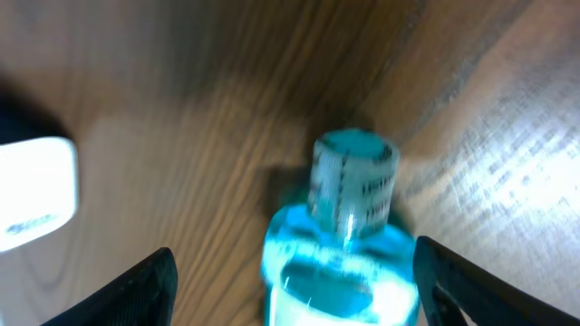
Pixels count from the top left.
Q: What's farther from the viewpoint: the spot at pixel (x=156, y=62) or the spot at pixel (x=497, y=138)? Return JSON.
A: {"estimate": "spot at pixel (x=156, y=62)"}
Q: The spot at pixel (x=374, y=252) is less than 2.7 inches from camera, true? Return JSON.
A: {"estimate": false}
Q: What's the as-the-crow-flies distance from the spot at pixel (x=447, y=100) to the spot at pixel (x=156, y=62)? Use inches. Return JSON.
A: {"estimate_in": 6}
